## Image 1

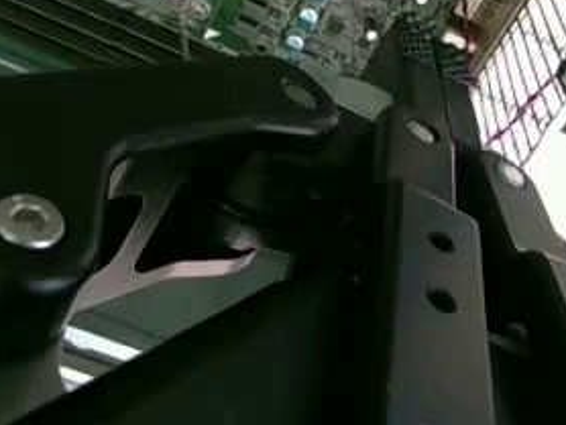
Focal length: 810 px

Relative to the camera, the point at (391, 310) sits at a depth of seventy-eight millimetres.
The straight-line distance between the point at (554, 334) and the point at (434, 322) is nineteen millimetres.
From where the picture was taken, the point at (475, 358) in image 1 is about seventy-seven millimetres away.
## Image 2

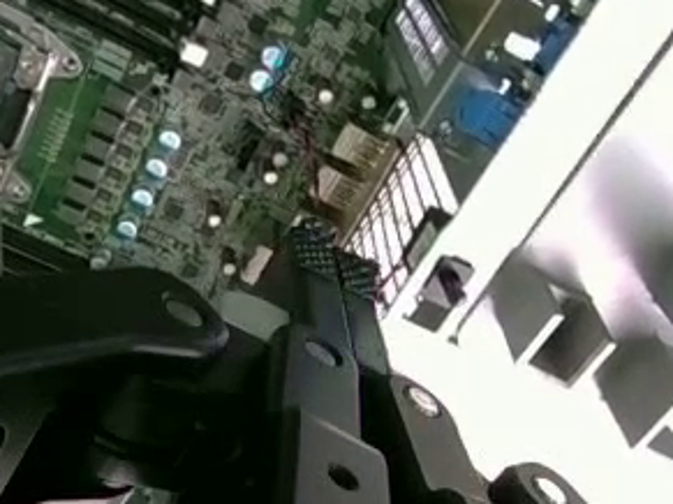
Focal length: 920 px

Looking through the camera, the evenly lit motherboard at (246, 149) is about three hundred forty-eight millimetres away.
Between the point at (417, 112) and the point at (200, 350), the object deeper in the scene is the point at (417, 112).
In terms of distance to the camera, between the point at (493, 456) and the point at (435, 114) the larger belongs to the point at (493, 456).
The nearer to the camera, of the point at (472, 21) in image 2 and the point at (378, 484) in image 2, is the point at (378, 484) in image 2.
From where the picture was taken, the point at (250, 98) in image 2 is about three hundred forty-seven millimetres away.
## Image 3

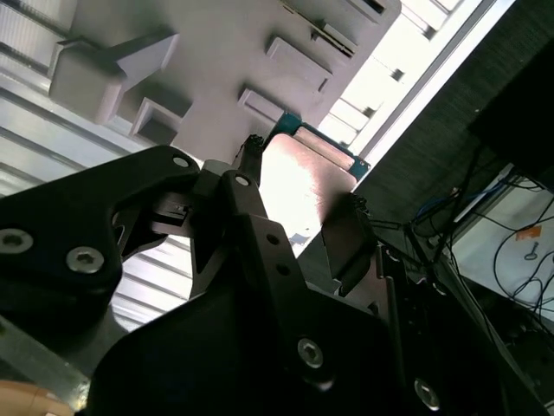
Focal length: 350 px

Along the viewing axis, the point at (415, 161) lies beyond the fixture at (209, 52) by nine hundred seventy-five millimetres.
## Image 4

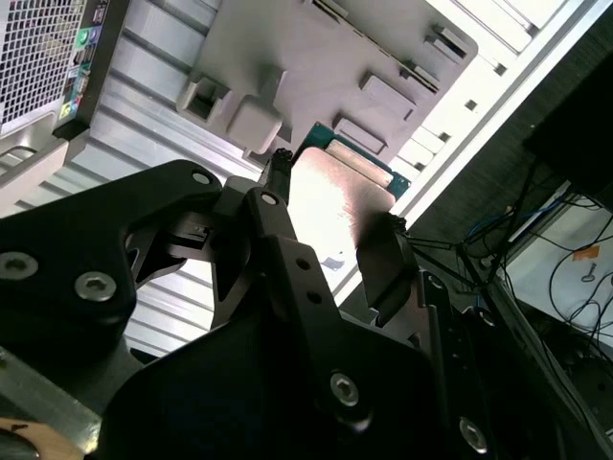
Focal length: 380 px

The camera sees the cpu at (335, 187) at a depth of one hundred forty-six millimetres.
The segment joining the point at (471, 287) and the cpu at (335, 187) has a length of one thousand one hundred seventy-two millimetres.
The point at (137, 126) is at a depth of three hundred ninety-three millimetres.
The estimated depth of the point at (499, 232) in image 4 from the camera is one thousand three hundred seventy-nine millimetres.
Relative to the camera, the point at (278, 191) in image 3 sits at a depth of one hundred forty-seven millimetres.
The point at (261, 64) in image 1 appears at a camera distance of one hundred fourteen millimetres.
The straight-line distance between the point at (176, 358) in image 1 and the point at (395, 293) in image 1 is twenty-two millimetres.
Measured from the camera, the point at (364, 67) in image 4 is three hundred fifty-five millimetres away.
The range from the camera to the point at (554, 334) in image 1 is eighty-nine millimetres.
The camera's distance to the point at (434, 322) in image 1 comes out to seventy-nine millimetres.
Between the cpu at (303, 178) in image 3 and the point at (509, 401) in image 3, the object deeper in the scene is the cpu at (303, 178) in image 3.
